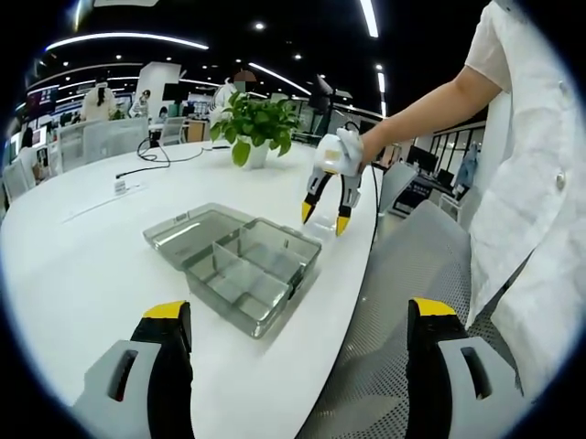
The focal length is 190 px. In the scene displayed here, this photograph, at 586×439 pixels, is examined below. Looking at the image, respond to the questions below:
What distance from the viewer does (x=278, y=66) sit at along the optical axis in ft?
12.98

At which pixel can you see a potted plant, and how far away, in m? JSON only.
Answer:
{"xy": [257, 123], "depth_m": 0.630}

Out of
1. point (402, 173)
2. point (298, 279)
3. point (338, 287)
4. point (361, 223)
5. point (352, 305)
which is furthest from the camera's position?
point (402, 173)

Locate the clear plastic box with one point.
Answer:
[240,265]

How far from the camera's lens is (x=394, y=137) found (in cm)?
33.1

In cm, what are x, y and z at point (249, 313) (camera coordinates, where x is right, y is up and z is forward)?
(-5.7, -11.3, 20.6)

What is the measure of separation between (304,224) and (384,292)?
22.3 centimetres

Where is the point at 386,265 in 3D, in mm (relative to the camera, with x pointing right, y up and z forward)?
(152, -80, 297)

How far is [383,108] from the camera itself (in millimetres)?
4652

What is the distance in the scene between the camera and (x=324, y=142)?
29.9cm

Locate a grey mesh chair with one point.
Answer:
(403, 275)

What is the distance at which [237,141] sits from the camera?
652 millimetres

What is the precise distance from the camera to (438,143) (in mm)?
4385

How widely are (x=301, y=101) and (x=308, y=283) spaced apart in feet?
19.39

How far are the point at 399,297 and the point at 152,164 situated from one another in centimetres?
88.8

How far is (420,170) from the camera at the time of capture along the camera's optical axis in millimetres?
2858

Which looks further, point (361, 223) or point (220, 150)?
point (220, 150)

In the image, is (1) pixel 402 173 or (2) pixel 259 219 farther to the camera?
(1) pixel 402 173

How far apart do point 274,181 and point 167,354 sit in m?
0.64

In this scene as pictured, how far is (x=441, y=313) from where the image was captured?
0.07 meters
